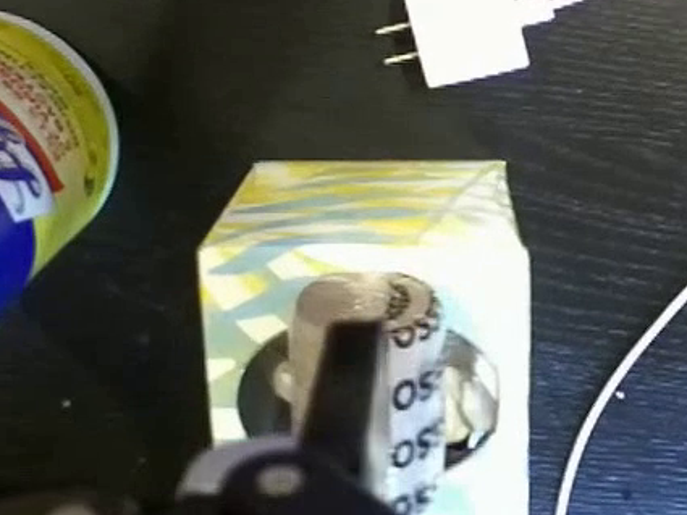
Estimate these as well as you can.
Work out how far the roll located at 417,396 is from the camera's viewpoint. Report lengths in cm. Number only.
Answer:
37
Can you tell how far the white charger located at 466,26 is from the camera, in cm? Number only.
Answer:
48
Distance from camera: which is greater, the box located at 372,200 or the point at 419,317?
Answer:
box located at 372,200
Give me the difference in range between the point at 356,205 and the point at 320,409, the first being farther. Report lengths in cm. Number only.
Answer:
32
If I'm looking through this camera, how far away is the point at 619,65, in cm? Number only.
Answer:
50
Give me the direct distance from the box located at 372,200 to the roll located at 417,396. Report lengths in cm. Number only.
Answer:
11
